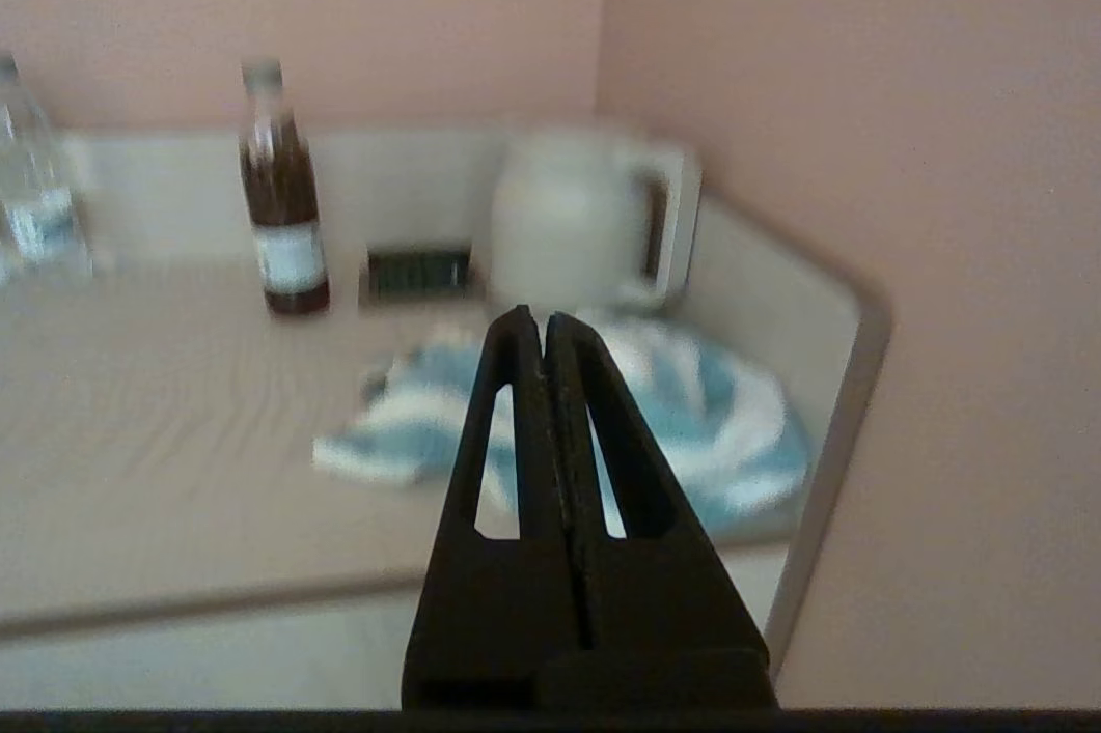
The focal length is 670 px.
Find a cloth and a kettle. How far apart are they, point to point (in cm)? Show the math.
Cloth: at (406, 418), depth: about 45.5 cm
Kettle: at (577, 207), depth: about 53.1 cm
Gap across the image: about 20.6 cm
Depth gap = 53.1 - 45.5 = 7.6 cm
Straight-line distance = sqrt(gap across the image^2 + depth gap^2) = sqrt(20.6^2 + 7.6^2) = 22.0 cm
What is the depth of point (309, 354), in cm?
61.0
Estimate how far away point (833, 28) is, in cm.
37.9
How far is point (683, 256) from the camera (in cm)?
52.3
